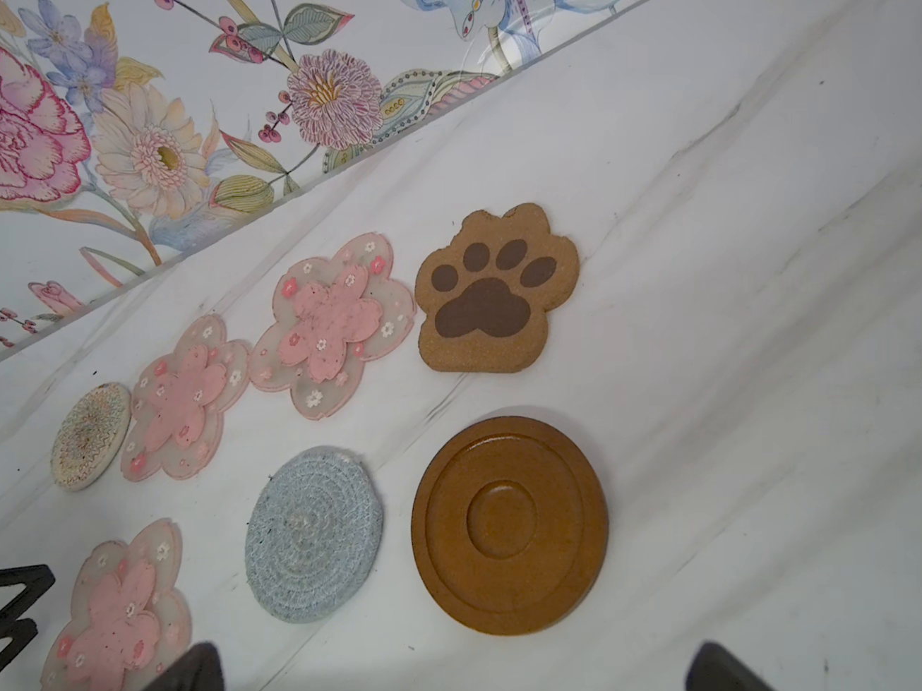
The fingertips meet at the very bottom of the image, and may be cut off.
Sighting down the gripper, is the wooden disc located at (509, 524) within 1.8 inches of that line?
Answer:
No
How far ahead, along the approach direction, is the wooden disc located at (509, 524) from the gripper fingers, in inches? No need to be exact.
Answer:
About 5 inches
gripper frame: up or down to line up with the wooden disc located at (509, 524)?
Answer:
Down
